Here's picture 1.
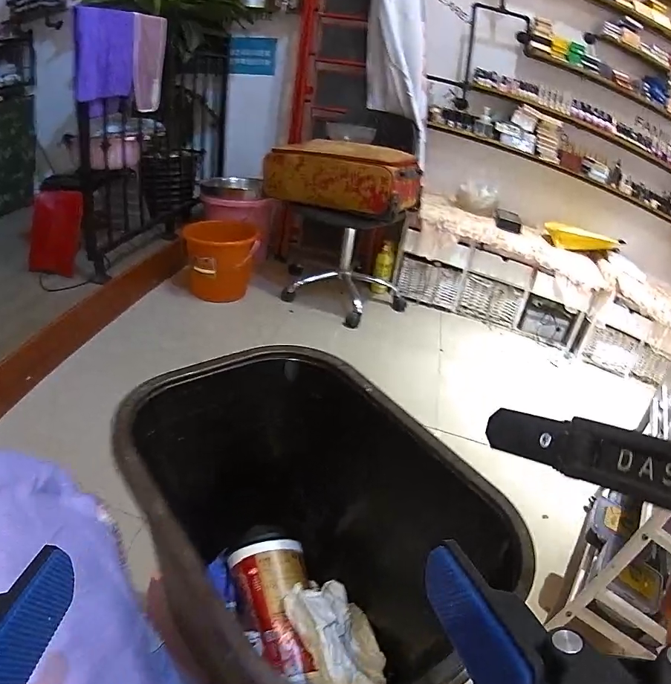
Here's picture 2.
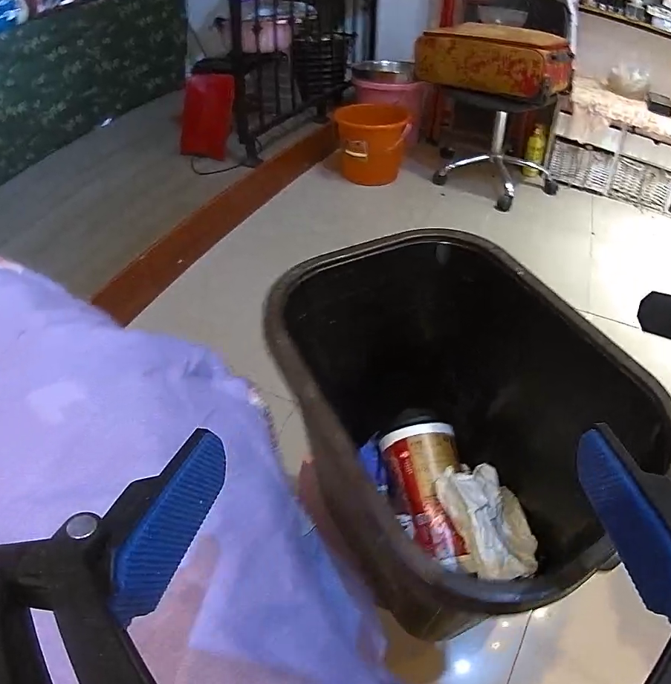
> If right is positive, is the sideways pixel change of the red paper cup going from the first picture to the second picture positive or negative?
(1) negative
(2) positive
2
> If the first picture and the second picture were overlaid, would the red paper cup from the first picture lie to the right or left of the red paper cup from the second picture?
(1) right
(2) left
2
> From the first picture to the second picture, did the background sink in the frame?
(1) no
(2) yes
1
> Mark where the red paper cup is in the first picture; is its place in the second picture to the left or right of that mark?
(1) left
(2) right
2
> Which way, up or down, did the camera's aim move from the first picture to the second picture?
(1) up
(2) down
2
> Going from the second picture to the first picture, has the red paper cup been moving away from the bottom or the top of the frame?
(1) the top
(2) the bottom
1
